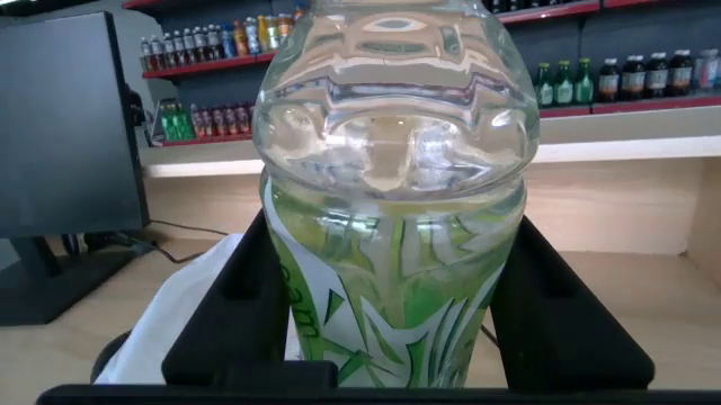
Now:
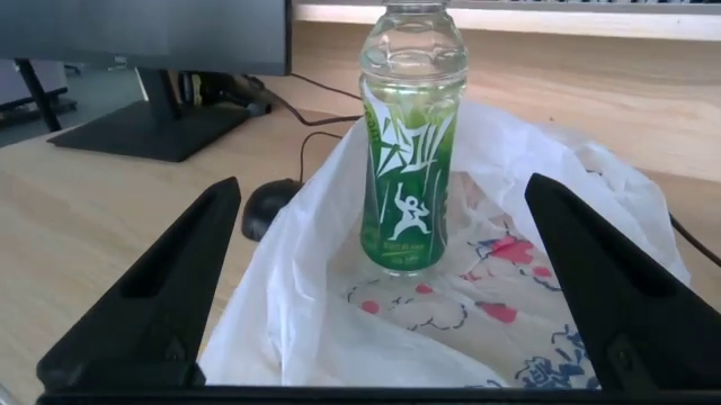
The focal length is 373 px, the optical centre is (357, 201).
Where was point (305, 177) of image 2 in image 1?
hidden
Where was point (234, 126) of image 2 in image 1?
[115, 271]
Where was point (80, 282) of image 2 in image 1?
out of view
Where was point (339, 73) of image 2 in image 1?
[212, 204]
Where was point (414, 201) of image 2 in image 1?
hidden
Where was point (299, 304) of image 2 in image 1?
out of view
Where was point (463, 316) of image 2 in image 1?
out of view
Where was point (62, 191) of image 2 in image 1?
out of view
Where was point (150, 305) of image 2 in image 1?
on the gripper
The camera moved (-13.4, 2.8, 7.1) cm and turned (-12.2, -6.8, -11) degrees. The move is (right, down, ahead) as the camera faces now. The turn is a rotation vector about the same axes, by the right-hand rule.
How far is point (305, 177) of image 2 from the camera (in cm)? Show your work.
Same point in image 1: hidden, so can't triangulate
Estimated depth ≈ 45.8 cm
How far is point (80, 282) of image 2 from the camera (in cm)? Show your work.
Same point in image 1: out of view, so can't triangulate
Estimated depth ≈ 31.3 cm
